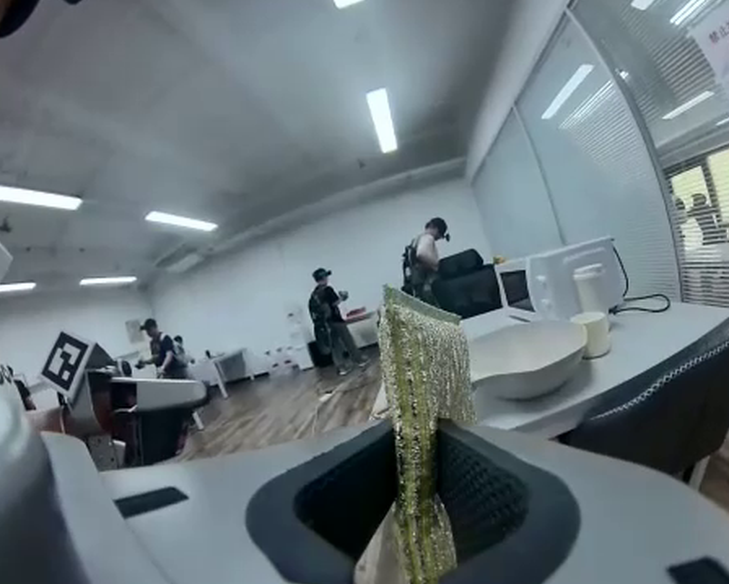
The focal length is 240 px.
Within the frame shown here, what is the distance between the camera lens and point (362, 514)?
71 mm

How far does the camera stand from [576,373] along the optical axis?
0.384 metres

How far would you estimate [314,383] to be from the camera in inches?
138.43

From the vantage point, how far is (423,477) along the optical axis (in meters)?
0.084

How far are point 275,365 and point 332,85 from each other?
457.5cm

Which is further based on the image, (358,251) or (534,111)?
(358,251)

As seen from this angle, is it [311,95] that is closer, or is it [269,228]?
[311,95]

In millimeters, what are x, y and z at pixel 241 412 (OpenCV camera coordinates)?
(-1727, 1598, 3133)

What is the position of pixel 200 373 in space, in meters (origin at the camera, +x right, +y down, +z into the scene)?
(-3.245, 1.528, 4.479)

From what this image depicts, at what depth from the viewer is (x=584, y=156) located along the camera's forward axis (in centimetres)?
107.9

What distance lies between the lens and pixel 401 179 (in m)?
3.776

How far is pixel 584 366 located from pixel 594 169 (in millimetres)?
1476

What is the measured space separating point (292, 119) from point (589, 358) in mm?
3733

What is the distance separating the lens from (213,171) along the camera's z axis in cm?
337.6

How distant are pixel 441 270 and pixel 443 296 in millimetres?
200

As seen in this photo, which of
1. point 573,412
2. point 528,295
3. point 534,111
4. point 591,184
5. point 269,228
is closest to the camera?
point 573,412

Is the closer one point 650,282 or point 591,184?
point 650,282

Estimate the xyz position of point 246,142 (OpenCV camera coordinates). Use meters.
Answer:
(-1.662, -1.989, 3.047)

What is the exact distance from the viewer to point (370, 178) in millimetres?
3764

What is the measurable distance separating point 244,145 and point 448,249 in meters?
3.403

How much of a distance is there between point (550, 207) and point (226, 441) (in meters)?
3.893

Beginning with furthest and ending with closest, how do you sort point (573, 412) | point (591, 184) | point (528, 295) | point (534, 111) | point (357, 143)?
1. point (357, 143)
2. point (534, 111)
3. point (591, 184)
4. point (528, 295)
5. point (573, 412)

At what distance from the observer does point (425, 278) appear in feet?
7.739
